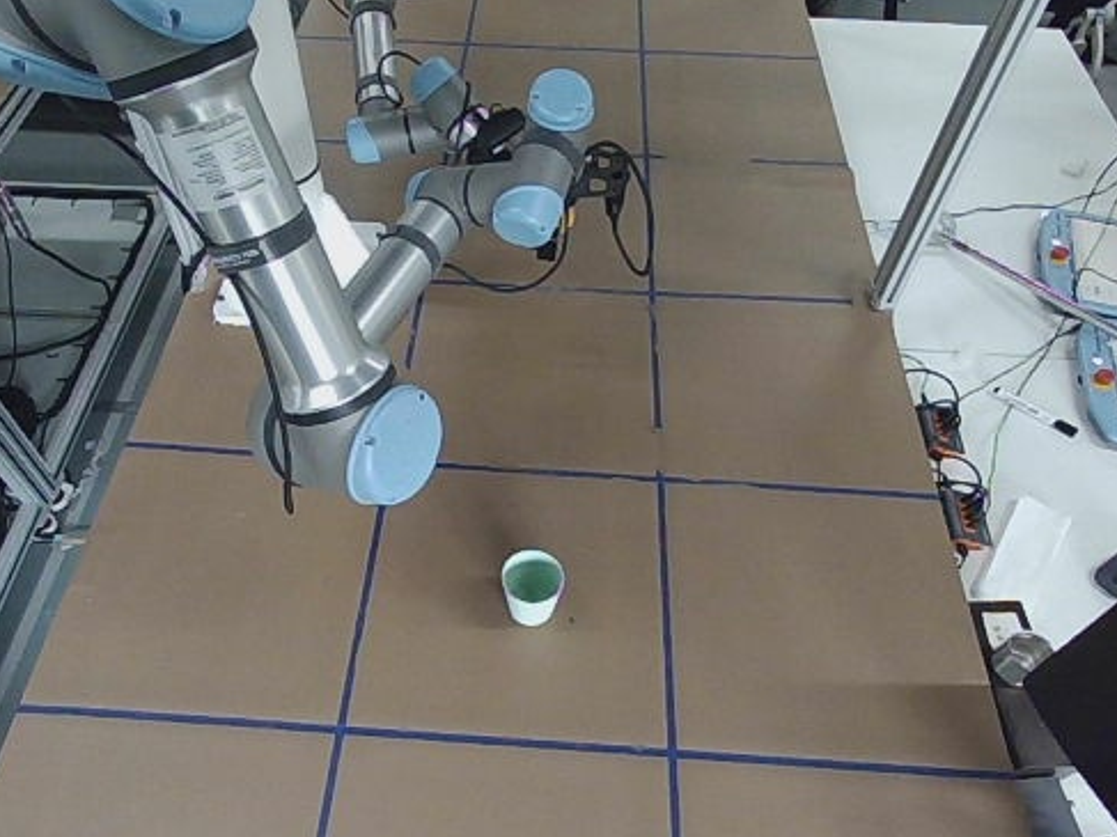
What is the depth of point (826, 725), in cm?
102.9
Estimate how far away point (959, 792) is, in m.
0.978
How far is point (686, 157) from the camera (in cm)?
169.6
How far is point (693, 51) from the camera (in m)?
1.941
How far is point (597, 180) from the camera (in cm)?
112.7
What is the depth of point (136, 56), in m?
0.583
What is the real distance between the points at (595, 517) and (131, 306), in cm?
190.5
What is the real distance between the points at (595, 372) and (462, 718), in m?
0.603
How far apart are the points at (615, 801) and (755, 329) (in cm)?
82.5
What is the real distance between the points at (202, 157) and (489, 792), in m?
0.721
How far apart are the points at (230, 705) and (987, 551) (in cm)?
110.4
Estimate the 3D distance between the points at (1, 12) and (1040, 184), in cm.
195.3
